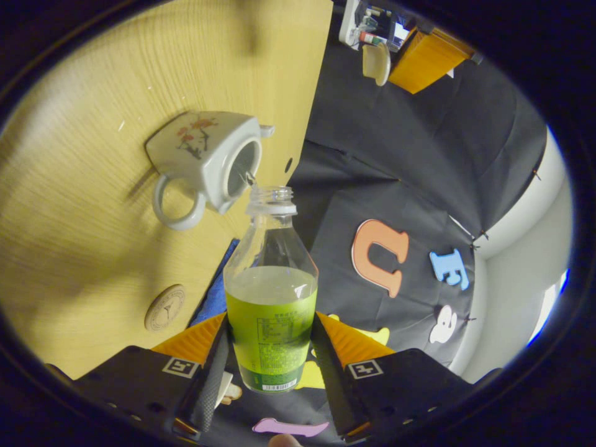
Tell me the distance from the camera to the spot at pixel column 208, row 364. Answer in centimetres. 6.3
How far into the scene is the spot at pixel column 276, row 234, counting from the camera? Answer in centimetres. 11.6
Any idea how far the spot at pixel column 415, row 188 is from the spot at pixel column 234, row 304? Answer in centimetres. 124.0
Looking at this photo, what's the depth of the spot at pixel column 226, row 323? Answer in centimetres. 11.1
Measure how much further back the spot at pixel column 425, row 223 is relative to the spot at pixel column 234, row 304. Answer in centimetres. 87.9
